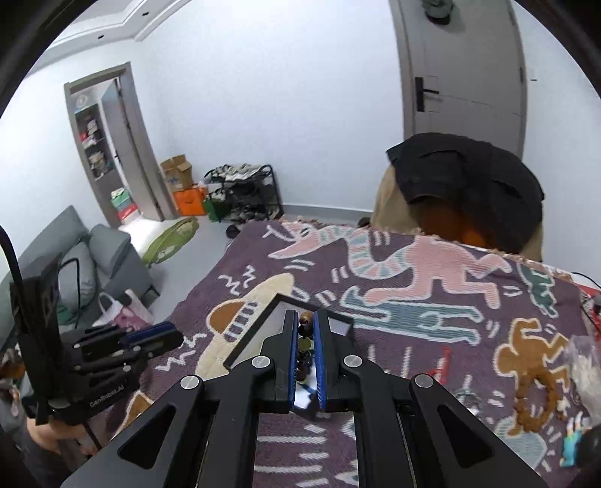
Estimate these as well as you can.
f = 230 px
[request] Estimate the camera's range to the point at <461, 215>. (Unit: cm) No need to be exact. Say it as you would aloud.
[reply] Fifty-four centimetres
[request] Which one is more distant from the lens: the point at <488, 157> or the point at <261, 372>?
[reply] The point at <488, 157>
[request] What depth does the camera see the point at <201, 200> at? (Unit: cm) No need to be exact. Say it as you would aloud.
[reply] Two hundred twenty-three centimetres
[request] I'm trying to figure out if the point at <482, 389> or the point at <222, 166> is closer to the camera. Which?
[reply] The point at <482, 389>
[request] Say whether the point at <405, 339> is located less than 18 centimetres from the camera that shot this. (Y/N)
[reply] N
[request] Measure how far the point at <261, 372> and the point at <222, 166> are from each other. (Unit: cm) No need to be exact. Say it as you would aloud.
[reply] Two hundred seven centimetres
